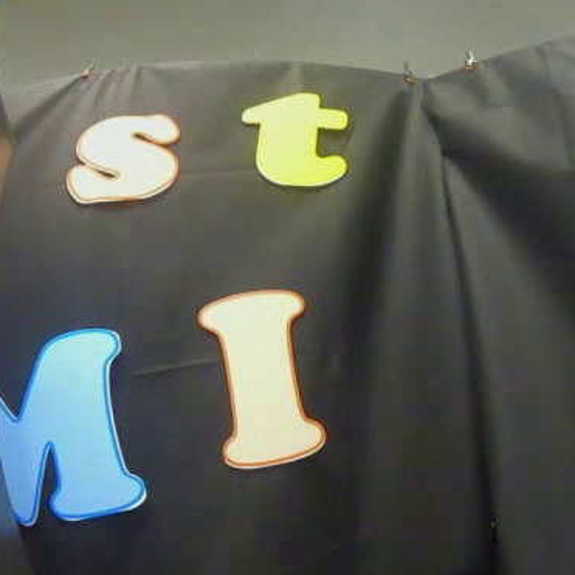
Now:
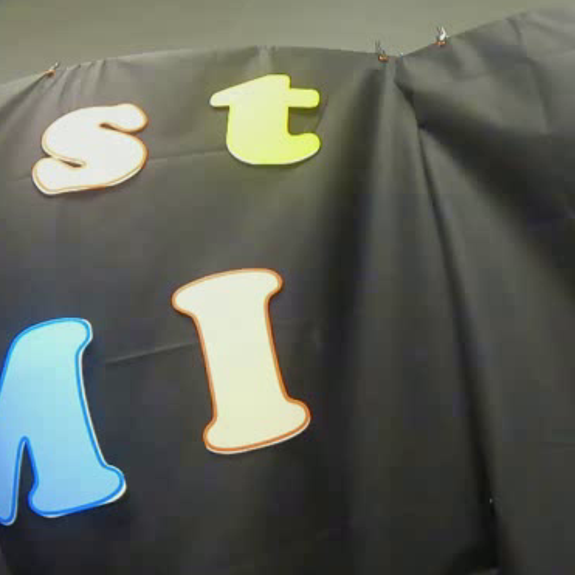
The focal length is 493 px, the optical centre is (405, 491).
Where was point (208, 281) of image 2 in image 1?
[234, 300]
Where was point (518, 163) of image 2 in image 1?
[537, 198]
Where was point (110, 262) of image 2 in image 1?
[139, 276]
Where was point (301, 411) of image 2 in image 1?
[317, 431]
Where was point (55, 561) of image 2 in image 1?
[72, 564]
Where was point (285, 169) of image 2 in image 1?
[312, 191]
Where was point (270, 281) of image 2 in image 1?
[293, 303]
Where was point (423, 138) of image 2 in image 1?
[446, 166]
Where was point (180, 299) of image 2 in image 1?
[206, 317]
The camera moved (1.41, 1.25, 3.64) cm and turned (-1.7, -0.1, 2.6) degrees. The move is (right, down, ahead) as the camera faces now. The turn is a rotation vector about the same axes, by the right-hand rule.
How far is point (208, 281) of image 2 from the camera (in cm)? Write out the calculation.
Match in image 1: (234, 300)
Lens distortion: too large to triangulate
Depth ~ 63.6 cm
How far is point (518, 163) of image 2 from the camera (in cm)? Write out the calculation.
Match in image 1: (537, 198)
Lens distortion: too large to triangulate
Depth ~ 60.6 cm
